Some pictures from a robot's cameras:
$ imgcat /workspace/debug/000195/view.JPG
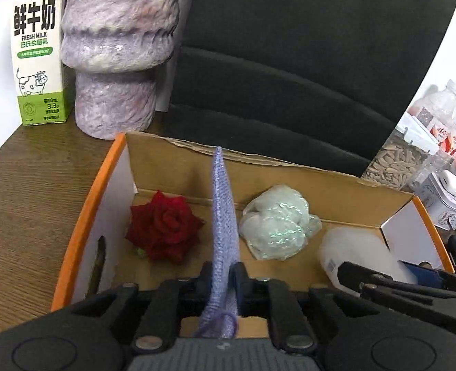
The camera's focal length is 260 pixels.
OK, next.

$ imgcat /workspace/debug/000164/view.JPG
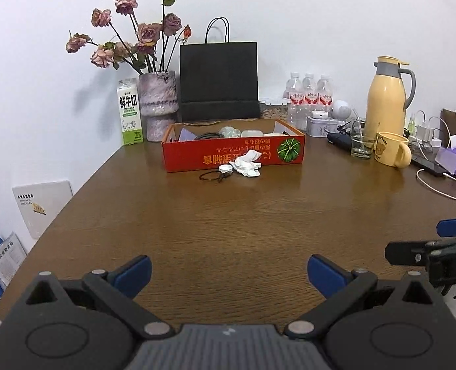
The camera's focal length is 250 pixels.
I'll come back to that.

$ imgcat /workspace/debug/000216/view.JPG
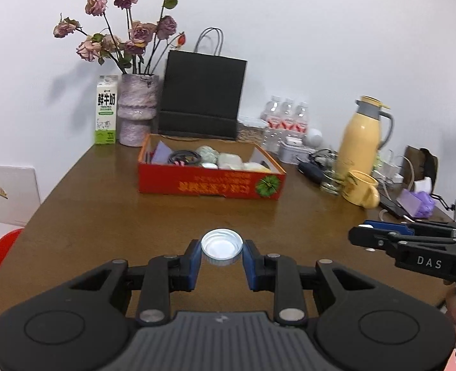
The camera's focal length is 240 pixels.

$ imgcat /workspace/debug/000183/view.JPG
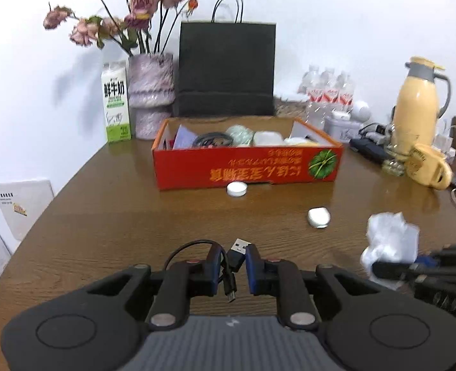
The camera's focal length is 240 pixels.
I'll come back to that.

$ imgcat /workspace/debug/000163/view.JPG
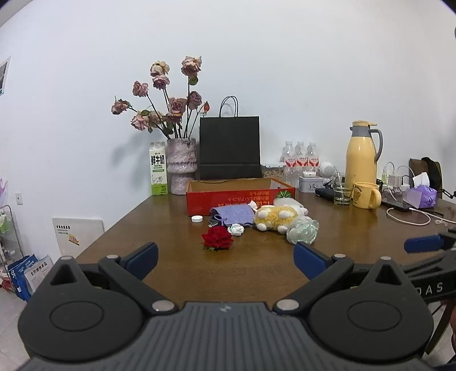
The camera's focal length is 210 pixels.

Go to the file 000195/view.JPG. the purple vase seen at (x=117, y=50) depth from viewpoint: 20.4 centimetres
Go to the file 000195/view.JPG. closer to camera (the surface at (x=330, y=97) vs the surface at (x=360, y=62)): the surface at (x=360, y=62)
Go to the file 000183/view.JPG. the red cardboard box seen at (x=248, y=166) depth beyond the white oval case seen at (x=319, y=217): 7.8 centimetres
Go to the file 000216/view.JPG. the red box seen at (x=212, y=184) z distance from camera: 51.4 centimetres
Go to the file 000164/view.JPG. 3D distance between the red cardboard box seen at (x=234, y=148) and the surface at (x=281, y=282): 34.6 centimetres
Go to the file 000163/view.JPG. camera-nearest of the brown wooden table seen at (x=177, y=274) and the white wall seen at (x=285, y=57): the brown wooden table
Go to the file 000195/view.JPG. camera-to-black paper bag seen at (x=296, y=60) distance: 22.3 centimetres
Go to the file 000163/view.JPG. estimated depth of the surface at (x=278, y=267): 33.1 centimetres
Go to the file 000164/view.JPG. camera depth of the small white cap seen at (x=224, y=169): 52.9 centimetres
